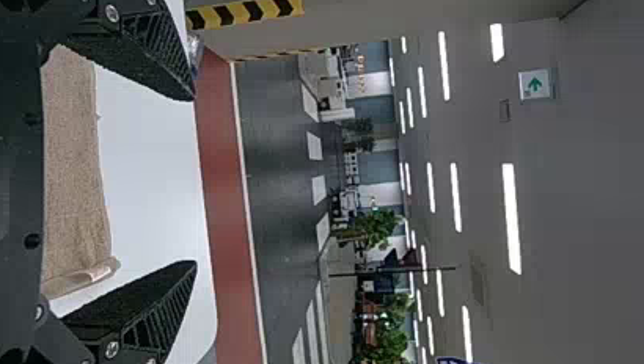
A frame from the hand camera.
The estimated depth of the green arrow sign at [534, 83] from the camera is 2719 millimetres.
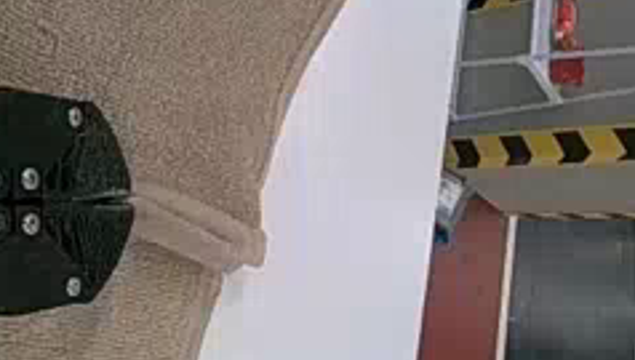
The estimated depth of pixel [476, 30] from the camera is 2264 millimetres.
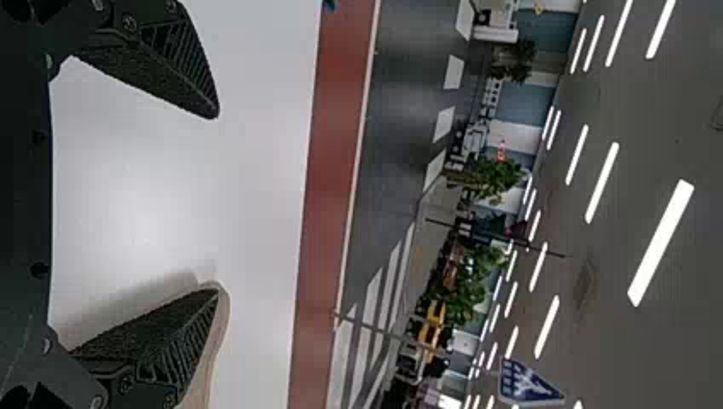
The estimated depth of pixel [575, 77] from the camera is 10095 millimetres.
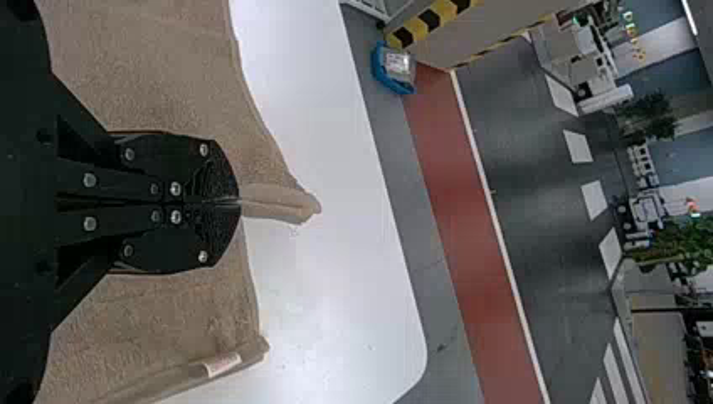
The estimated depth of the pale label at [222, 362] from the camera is 281 millimetres.
